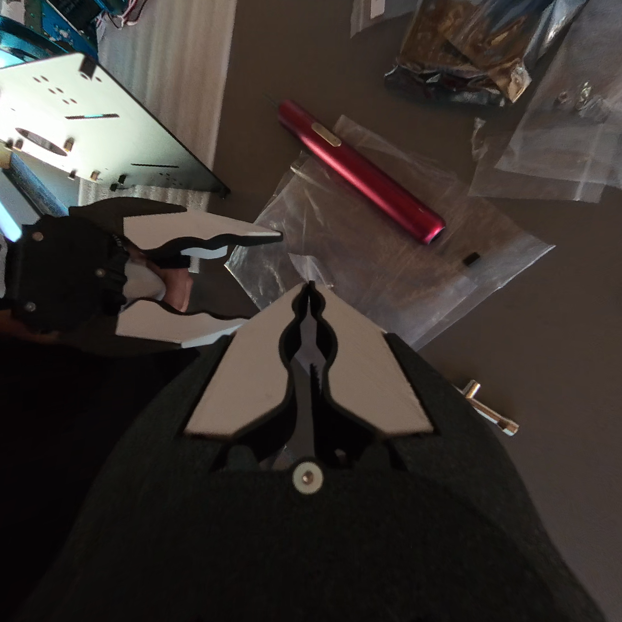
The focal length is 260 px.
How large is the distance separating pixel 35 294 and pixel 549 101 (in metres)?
0.318

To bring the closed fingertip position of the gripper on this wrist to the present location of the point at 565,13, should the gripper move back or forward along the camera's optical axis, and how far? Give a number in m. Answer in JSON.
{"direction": "back", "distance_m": 0.018}

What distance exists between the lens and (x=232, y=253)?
0.254m

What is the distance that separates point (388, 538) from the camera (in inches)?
1.72

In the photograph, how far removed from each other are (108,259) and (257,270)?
112mm

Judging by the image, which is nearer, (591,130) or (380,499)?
(380,499)

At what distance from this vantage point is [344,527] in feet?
0.147

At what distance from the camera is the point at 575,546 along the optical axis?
5.78 inches

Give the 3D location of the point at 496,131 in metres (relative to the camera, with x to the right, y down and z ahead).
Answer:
(0.113, -0.110, 0.159)

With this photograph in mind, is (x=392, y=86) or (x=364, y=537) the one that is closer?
(x=364, y=537)

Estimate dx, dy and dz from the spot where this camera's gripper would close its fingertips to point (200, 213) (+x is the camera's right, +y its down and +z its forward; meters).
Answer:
(-0.073, -0.050, 0.023)

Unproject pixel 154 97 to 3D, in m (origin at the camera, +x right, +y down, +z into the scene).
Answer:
(-0.186, -0.253, 0.310)

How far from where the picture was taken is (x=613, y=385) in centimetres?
13.9

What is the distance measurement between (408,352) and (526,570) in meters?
0.054

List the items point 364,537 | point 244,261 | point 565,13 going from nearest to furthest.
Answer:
point 364,537
point 565,13
point 244,261

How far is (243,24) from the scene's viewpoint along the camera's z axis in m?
0.248

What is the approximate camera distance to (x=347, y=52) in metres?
0.202

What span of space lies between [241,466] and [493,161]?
0.206 m

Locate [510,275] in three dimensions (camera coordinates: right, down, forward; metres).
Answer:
(0.119, -0.021, 0.156)

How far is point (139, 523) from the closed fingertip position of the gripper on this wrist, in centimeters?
12.2

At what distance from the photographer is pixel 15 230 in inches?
99.88

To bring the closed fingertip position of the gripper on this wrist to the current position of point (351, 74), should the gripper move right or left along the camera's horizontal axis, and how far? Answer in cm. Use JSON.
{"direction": "right", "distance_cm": 3.2}

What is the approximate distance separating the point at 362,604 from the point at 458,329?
16.4cm

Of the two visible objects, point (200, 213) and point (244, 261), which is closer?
point (200, 213)

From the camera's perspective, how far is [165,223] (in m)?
0.172

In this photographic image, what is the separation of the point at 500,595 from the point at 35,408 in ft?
1.174

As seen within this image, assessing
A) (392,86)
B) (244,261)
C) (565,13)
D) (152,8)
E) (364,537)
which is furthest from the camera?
(152,8)
